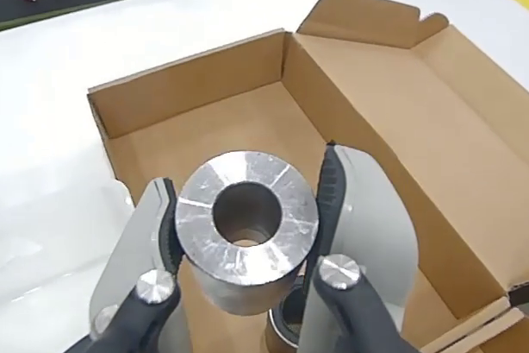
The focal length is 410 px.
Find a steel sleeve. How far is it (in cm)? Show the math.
Position in the image: (240, 264)
Edges: (189, 259), (314, 198)
Apparent span = sqrt((314 - 189)^2 + (259 - 198)^2) = 139 px
Physical span: about 3.9 cm
Distance from the camera = focal length * physical span / apparent span = 410 * 3.9 / 139 = 11.5 cm
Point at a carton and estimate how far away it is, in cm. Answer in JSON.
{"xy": [207, 135], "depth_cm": 42.7}
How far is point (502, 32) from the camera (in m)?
1.54
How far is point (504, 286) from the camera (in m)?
0.27
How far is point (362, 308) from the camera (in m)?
0.08
